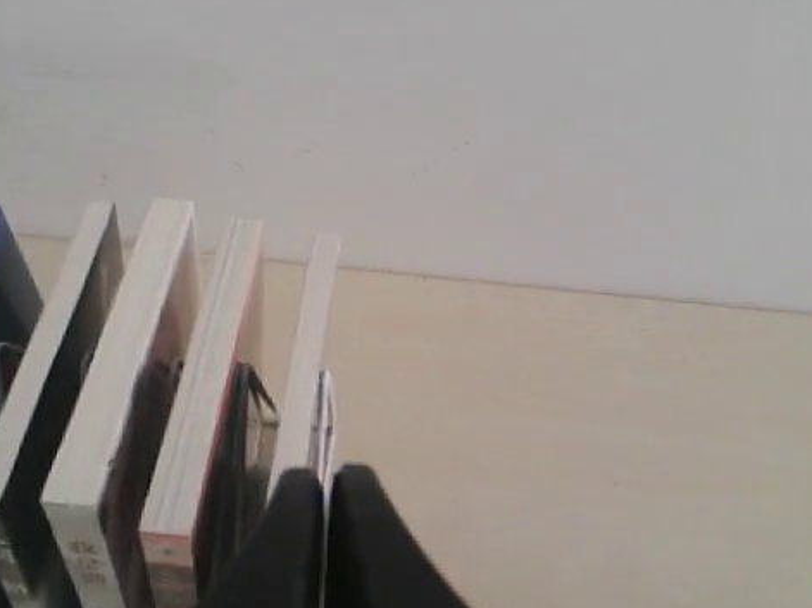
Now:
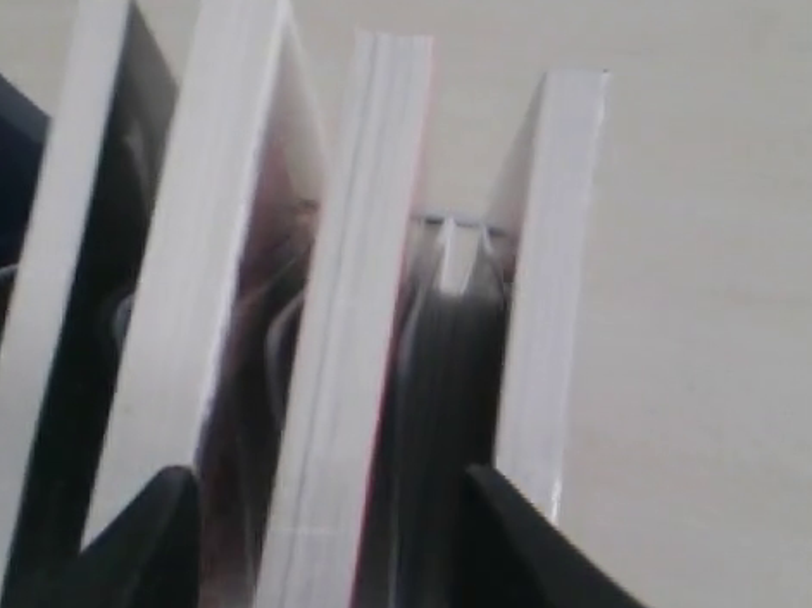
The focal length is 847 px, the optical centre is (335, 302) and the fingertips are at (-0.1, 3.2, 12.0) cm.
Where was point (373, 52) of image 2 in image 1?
[233, 230]
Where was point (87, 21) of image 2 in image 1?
[89, 214]
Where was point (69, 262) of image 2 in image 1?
[63, 325]
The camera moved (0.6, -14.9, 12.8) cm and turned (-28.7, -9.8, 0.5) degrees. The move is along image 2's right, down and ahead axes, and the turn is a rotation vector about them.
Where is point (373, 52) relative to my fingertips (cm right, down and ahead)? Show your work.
In image 1: (233, 230)
Lens distortion: small
With the camera's turn undone = (233, 230) rotated by (28.7, 9.8, -0.5) degrees = (373, -258)
Parallax in y = -258 - 52 = -310 px
Pixels from centre = -258 - 302 = -560 px
Depth = (focal length * move down - pixels from centre * move ahead) / parallax = (847 * (-14.9) - (-560) * 12.8) / (-310) = (-12620.3 - (-7168)) / (-310) = -5452.3 / (-310) = 17.6 cm
Right of the camera = (x - centre x) * depth / focal length = (373 - 335) * 17.6 / 847 = 0.8 cm
Down from the camera = (y - centre y) * depth / focal length = (52 - 302) * 17.6 / 847 = -5.2 cm
Offset = (right, down, depth) - fingertips = (0.8, -5.2, 17.6) - (-0.1, 3.2, 12.0) = (0.9, -8.4, 5.6) cm
Between the fingers? no
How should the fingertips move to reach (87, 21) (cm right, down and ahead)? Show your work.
In image 1: (89, 214)
Lens distortion: small
With the camera's turn undone = (89, 214) rotated by (28.7, 9.8, -0.5) degrees = (207, -268)
Parallax in y = -268 - 21 = -289 px
Pixels from centre = -268 - 302 = -570 px
Depth = (focal length * move down - pixels from centre * move ahead) / parallax = (847 * (-14.9) - (-570) * 12.8) / (-289) = (-12620.3 - (-7296)) / (-289) = -5324.3 / (-289) = 18.4 cm
Right of the camera = (x - centre x) * depth / focal length = (87 - 335) * 18.4 / 847 = -5.4 cm
Down from the camera = (y - centre y) * depth / focal length = (21 - 302) * 18.4 / 847 = -6.1 cm
Offset = (right, down, depth) - fingertips = (-5.4, -6.1, 18.4) - (-0.1, 3.2, 12.0) = (-5.3, -9.3, 6.4) cm
Between the fingers? no
